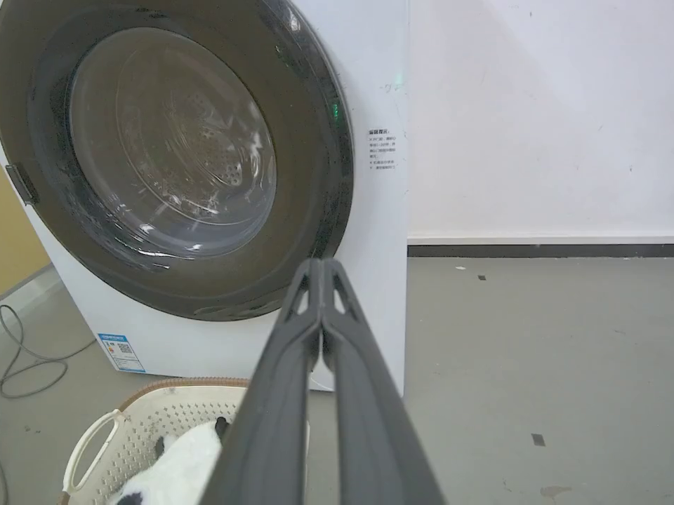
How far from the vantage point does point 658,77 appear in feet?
2.49

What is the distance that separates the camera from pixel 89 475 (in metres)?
0.42

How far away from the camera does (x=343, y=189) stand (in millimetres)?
380

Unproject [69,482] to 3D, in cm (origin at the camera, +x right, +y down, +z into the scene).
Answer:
(-33.6, 29.2, 39.6)

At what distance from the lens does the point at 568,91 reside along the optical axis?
0.79 m

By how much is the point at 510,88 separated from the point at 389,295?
62.5cm

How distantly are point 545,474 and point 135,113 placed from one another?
0.81 meters

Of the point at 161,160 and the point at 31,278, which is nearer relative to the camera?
the point at 161,160

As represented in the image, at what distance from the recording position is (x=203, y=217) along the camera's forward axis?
533mm

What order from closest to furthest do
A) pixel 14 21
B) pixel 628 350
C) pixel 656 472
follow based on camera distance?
pixel 14 21, pixel 656 472, pixel 628 350

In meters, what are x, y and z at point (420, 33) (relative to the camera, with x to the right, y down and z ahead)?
(0.186, -0.492, 0.766)

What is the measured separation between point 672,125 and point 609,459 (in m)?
0.77

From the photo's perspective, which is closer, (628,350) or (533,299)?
(628,350)

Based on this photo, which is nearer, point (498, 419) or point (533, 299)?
point (498, 419)

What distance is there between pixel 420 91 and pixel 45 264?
1.27 metres

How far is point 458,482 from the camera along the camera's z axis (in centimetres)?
52.5

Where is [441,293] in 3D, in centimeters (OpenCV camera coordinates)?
(27.5, 10.8, 92.1)

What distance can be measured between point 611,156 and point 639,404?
1.899 ft

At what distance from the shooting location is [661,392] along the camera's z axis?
62.1cm

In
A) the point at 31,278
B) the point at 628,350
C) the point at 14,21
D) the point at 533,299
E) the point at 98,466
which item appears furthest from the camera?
the point at 31,278

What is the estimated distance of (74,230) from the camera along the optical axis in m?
0.49

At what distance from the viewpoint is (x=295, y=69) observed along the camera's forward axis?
32.7 cm

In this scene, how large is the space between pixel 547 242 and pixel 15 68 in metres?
1.16
